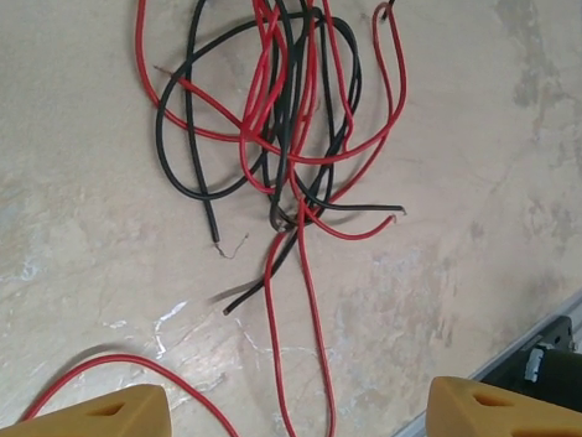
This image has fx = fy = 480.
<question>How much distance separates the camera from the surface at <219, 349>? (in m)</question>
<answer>About 0.252 m</answer>
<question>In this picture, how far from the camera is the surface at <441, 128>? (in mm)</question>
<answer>About 391 mm</answer>
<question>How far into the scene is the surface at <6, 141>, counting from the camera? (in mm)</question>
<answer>About 188 mm</answer>
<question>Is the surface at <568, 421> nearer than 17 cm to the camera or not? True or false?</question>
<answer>True</answer>
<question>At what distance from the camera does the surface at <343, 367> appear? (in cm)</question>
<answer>About 31.4 cm</answer>
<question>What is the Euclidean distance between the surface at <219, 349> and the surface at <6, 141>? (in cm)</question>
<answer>About 13.9 cm</answer>
